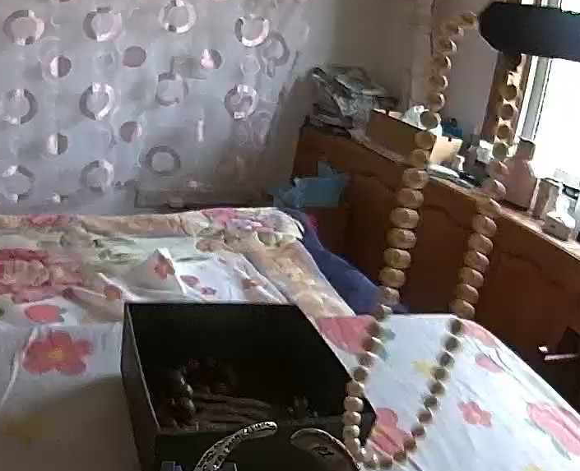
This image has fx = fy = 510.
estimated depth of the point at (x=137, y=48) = 1893 mm
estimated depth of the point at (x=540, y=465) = 347 mm
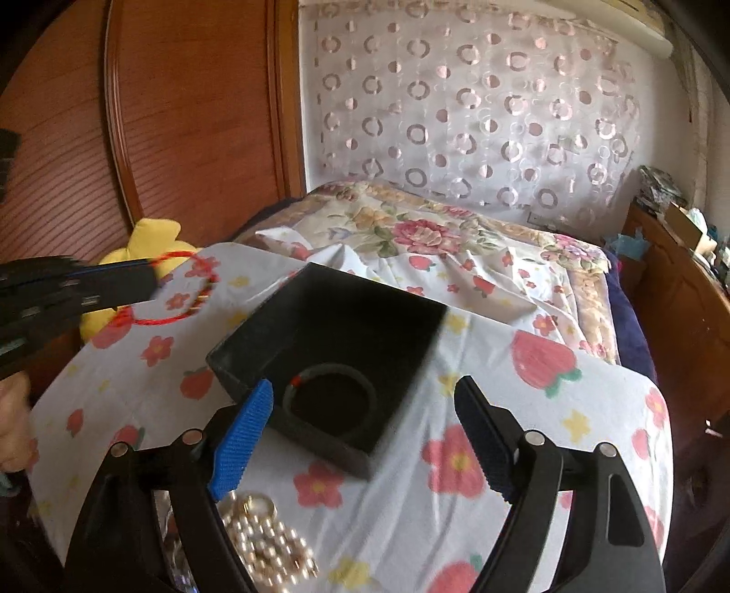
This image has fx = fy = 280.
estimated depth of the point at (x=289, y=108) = 1624 mm
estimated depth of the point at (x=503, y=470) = 64 mm
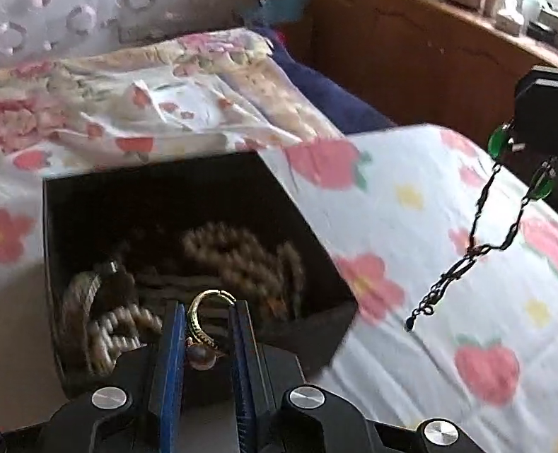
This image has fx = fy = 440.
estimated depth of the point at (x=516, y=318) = 268 mm
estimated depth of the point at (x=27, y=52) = 1582 mm
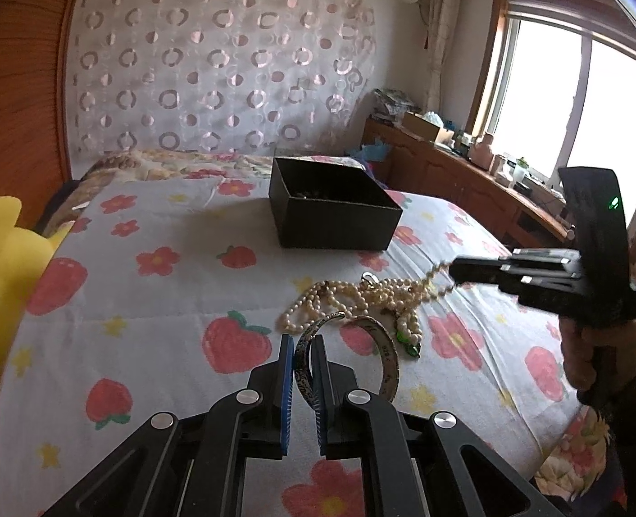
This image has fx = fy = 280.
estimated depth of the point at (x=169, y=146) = 1708 mm
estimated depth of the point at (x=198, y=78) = 1491 mm
